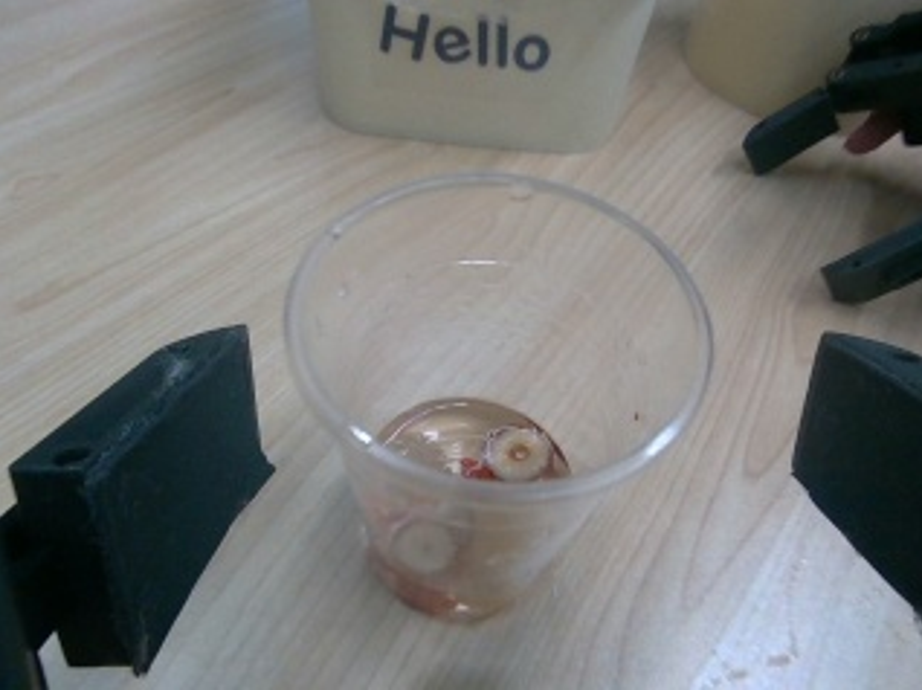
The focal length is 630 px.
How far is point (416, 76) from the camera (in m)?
0.27
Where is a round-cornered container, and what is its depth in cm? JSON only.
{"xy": [479, 71], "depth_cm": 26.1}
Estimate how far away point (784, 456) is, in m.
0.20
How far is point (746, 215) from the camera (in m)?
0.28
